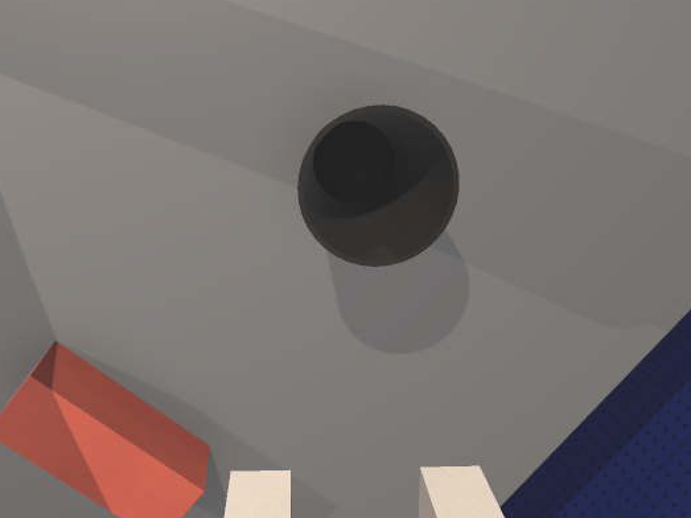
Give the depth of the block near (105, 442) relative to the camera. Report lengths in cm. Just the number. 45.2
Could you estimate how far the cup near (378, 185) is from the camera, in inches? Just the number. 19.1
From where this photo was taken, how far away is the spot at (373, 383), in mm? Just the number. 527
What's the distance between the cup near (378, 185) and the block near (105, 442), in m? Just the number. 0.239
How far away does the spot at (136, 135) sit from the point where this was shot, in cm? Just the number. 46.3
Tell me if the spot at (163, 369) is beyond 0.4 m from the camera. yes
